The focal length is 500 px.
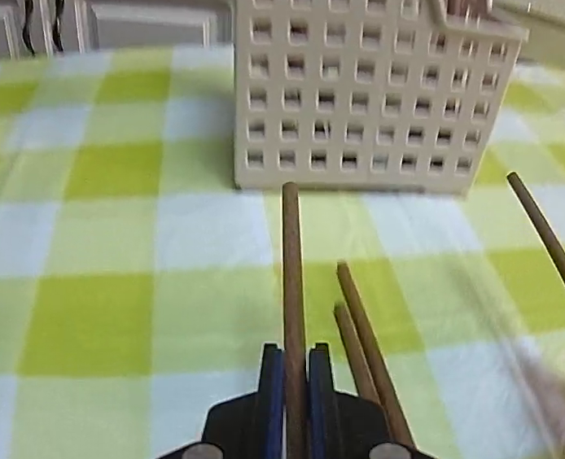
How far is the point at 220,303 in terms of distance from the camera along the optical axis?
0.713 ft

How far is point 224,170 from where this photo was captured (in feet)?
0.965

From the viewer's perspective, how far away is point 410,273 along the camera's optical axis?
0.239 meters

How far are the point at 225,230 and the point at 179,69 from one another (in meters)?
0.207

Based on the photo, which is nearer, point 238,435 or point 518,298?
point 238,435

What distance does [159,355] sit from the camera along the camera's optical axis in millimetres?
195

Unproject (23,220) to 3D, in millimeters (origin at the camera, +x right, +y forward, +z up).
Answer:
(-142, 250, 5)

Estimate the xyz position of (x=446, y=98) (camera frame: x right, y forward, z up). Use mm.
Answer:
(84, 242, 67)

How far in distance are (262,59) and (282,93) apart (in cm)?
2.0

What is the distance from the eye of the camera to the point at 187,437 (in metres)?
0.169

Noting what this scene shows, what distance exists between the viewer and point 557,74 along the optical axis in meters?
0.487

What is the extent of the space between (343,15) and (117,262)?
156 mm

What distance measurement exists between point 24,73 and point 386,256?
35.4cm

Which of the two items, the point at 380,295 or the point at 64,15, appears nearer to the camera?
the point at 380,295

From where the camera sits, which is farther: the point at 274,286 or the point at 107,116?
the point at 107,116

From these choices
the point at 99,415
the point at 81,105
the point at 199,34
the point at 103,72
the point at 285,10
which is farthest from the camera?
the point at 199,34

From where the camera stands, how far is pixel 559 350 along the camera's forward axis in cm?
20.5

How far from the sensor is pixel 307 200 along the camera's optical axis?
10.86 inches

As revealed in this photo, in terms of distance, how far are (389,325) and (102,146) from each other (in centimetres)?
21.1

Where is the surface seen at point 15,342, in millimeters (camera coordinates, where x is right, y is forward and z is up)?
(-116, 192, -48)

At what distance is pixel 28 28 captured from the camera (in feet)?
2.313

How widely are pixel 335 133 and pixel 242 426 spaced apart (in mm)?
189

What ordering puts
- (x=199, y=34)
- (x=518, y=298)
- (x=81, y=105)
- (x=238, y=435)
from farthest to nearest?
(x=199, y=34) → (x=81, y=105) → (x=518, y=298) → (x=238, y=435)
